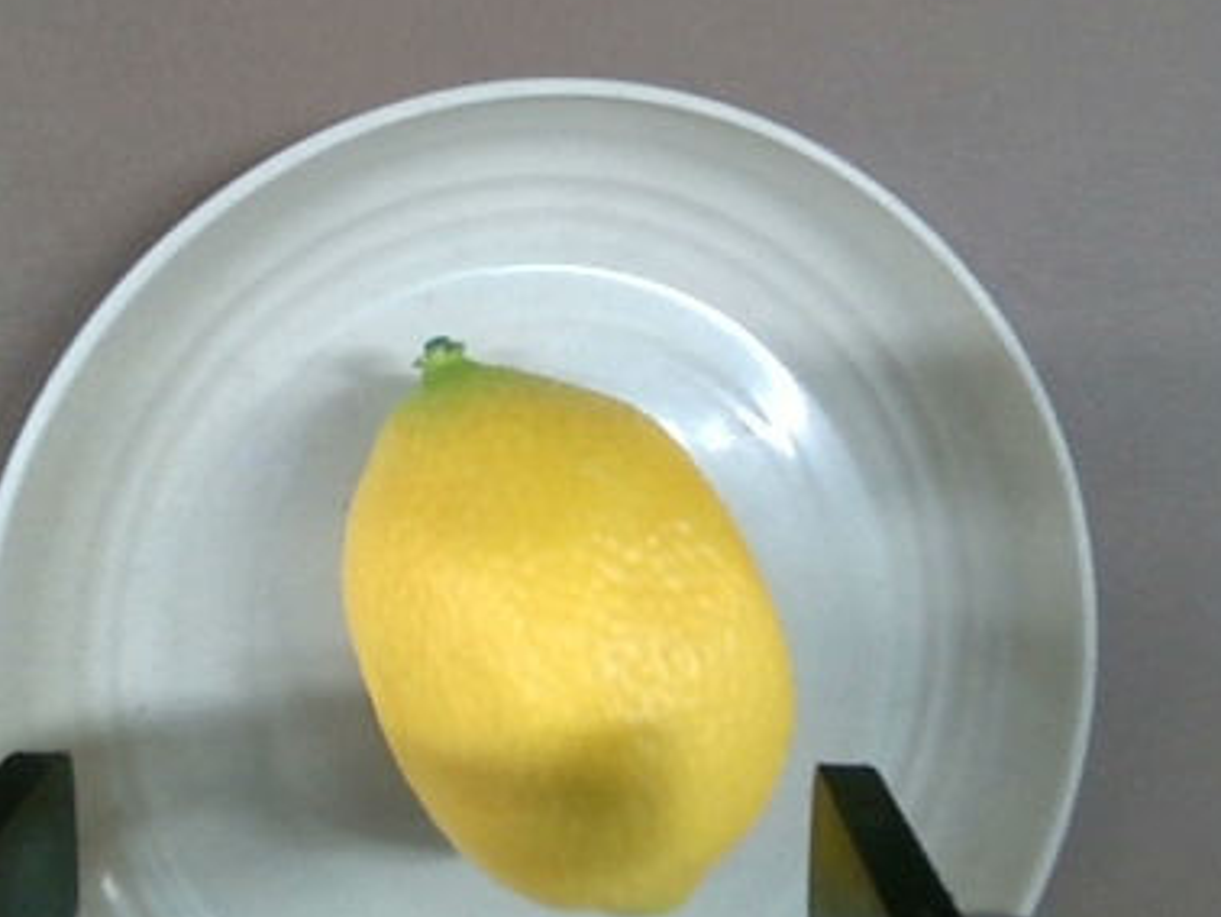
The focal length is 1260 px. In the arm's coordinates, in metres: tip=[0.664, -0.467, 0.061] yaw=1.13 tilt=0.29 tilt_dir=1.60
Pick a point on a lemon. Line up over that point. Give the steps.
Lemon: pixel (566, 640)
Going straight down, the gripper lands at: (427, 793)
Offset right in the image ≈ 0.017 m
Offset up in the image ≈ 0.023 m
Image right, in the arm's axes = (cos(yaw), sin(yaw)) = (cos(1.13), sin(1.13)) = (0.427, 0.904)
Image up, in the arm's axes = (-sin(yaw), cos(yaw)) = (-0.904, 0.427)
Move = offset right * image right + offset up * image up = 0.017 * (0.427, 0.904) + 0.023 * (-0.904, 0.427) = (-0.014, 0.025) m
Target = tip + move = (0.664, -0.467) + (-0.014, 0.025) = (0.650, -0.442) m
Distance to move = sqrt((-0.014)^2 + 0.025^2) = 0.029 m
Lined up before the move (within 0.02 m)? 0.029 >= 0.02, so no
